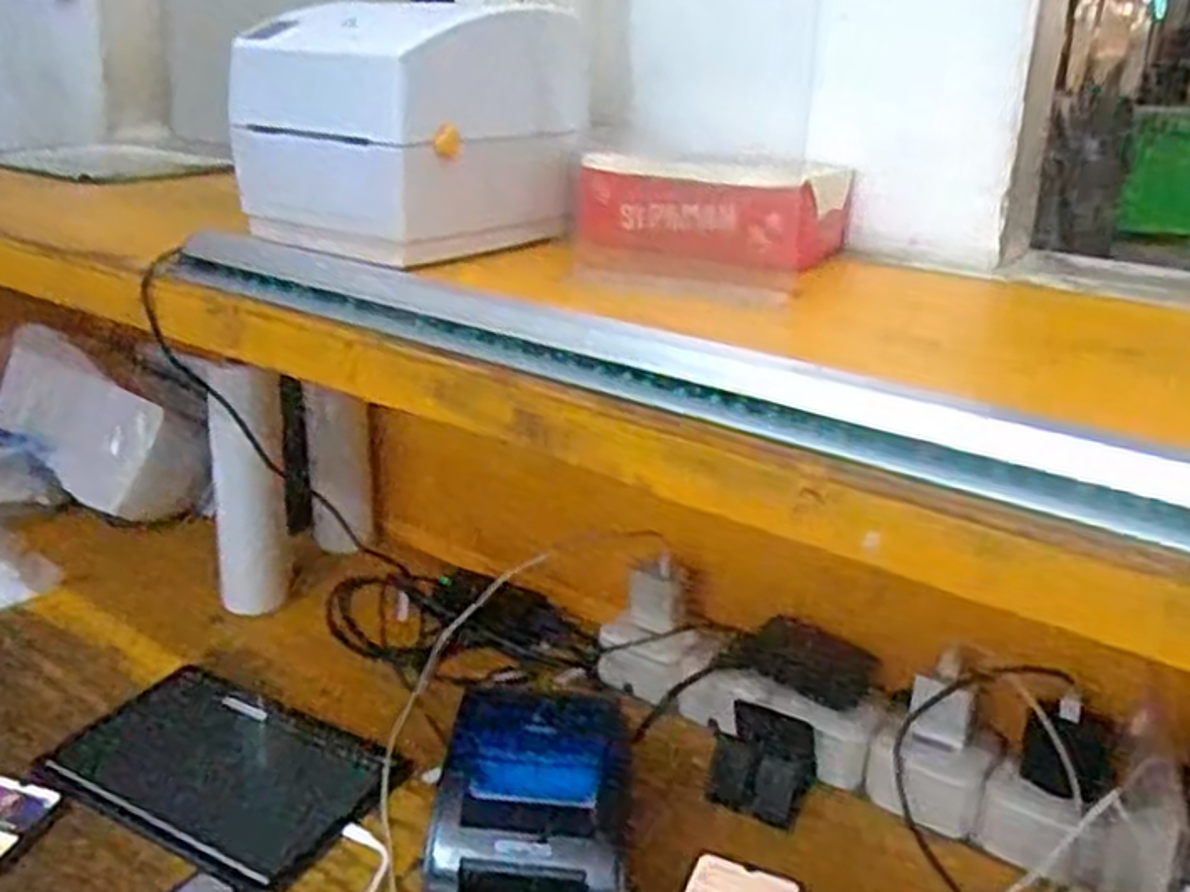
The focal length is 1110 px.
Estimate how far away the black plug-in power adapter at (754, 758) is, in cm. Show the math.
Endpoints: (781, 713), (744, 815)
Actual size ≈ 8.2 cm
Apparent size = √((781 - 744)² + (815 - 713)²) = 109 px
Distance = focal length × actual size / apparent size = 1110 × 8.2 / 109 = 83.5 cm
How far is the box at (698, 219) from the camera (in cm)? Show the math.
Endpoints: (575, 205), (848, 221)
Actual size ≈ 20.5 cm
Apparent size = √((848 - 575)² + (221 - 205)²) = 273 px
Distance = focal length × actual size / apparent size = 1110 × 20.5 / 273 = 83.4 cm
